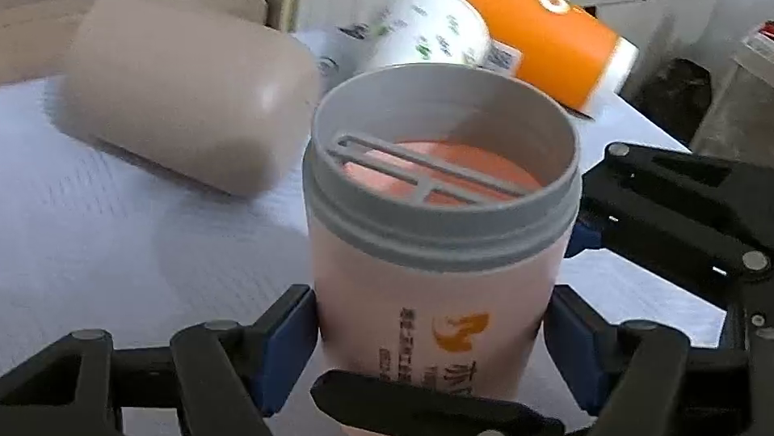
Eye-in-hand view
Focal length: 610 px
Given a 3.5 cm finger opening, is the pink cup too wide? yes
Camera directions only: what left/right, up/down and forward/back move takes the pink cup seen at (393, 248) to the brown cylinder seen at (208, 95)? Answer in cm. Roughly is fine. Count right and down and forward as positive. (-8, -4, 13)
